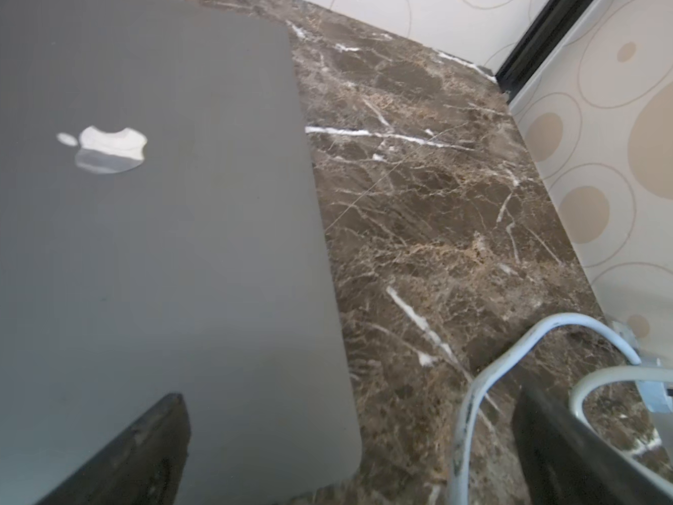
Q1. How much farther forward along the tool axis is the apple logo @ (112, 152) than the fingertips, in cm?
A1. 10.4 cm

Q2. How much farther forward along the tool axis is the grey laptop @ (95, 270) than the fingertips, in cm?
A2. 5.3 cm

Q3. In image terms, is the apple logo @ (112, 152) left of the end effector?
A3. Yes

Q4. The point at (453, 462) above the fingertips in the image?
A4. No

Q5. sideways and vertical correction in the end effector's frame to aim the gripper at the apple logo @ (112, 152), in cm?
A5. Left 12.5 cm / up 3.7 cm

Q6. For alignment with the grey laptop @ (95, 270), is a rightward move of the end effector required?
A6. No

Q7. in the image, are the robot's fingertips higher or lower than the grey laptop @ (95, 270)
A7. Lower

